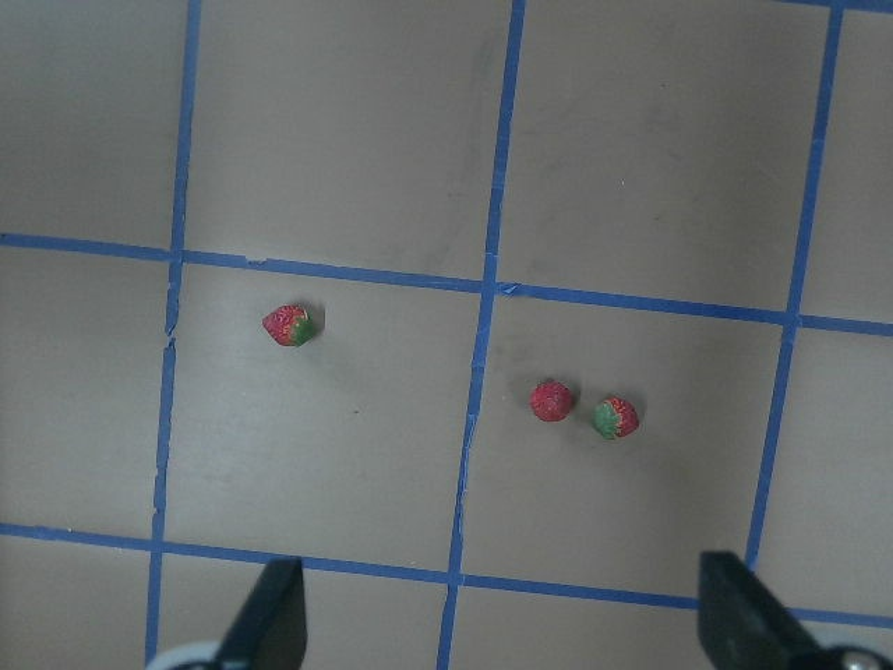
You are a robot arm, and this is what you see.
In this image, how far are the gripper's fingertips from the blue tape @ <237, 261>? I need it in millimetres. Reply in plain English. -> Right now, the blue tape @ <237, 261> is 398 mm from the gripper tips.
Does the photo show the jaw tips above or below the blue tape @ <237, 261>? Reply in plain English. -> The jaw tips appear below the blue tape @ <237, 261> in the photo.
